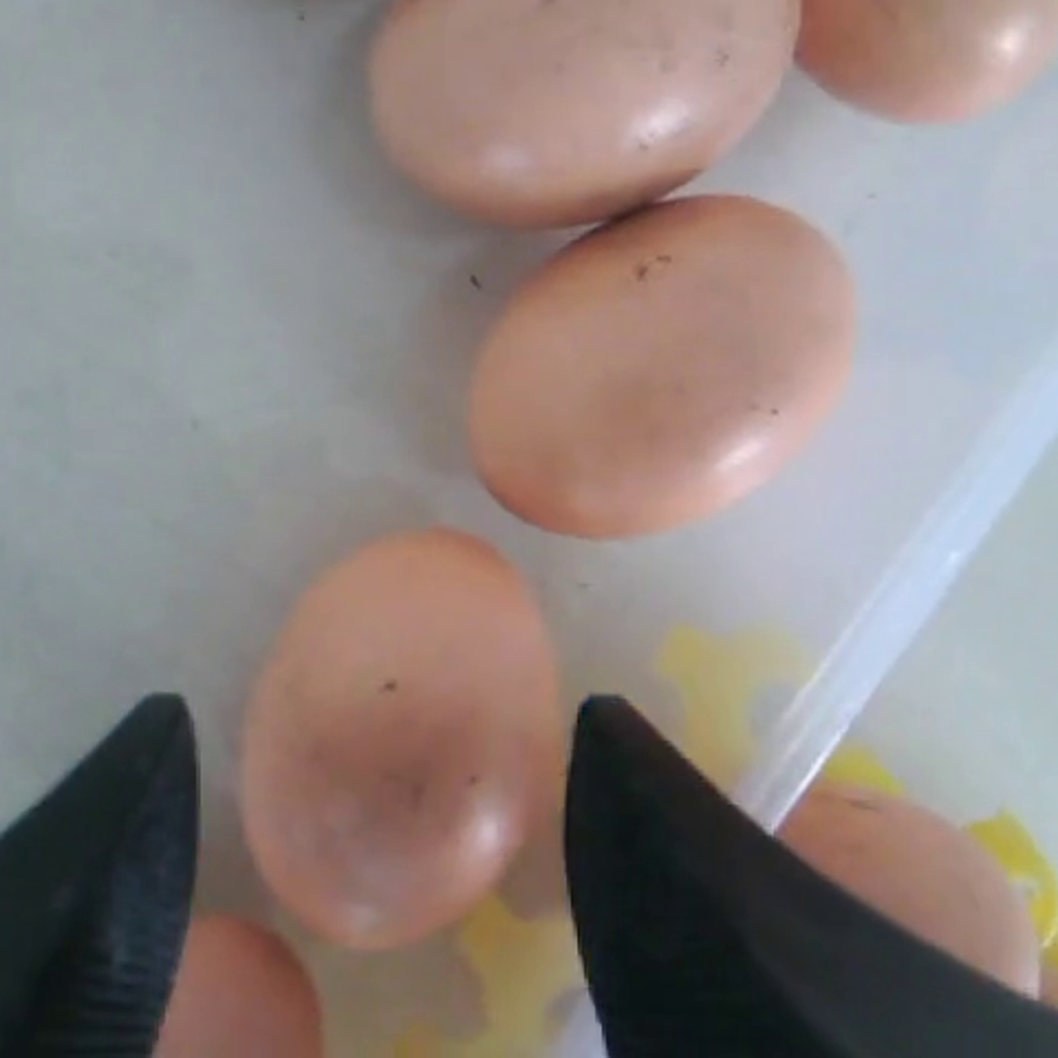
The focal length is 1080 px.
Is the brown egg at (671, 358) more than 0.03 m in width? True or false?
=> True.
